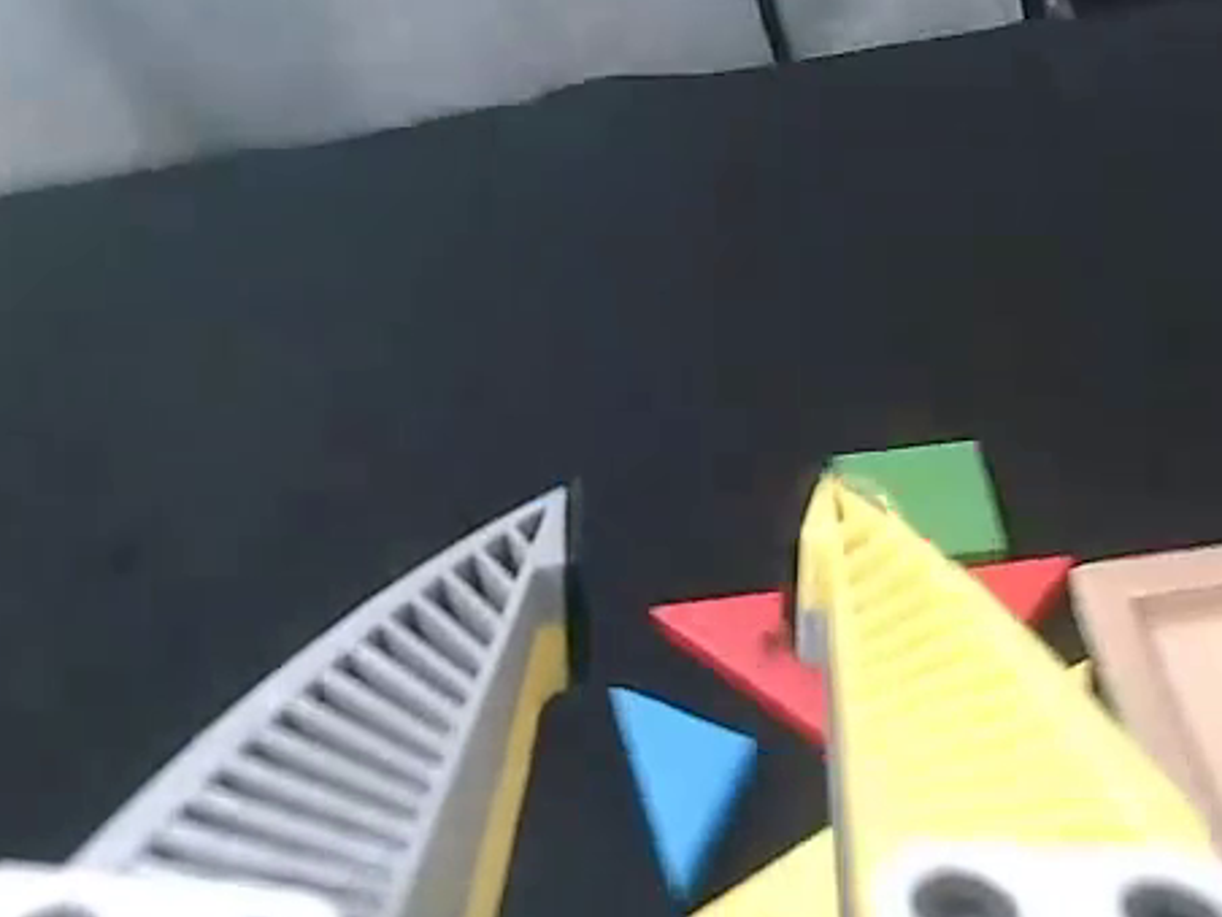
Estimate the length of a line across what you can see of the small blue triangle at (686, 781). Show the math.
True size ≈ 2.4 cm
Opposite edges: (639, 796), (752, 761)
Apparent size = √((752 - 639)² + (796 - 761)²) = 118 px
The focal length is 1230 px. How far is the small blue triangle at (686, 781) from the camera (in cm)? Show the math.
Depth = focal length × true size / apparent size = 1230 × 2.4 / 118 = 25.0 cm
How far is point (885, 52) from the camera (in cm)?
46.3
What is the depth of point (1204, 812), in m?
0.231
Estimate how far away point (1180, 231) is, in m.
0.359
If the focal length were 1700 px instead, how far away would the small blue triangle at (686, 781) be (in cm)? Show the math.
Depth = focal length × true size / apparent size = 1700 × 2.4 / 118 = 34.6 cm
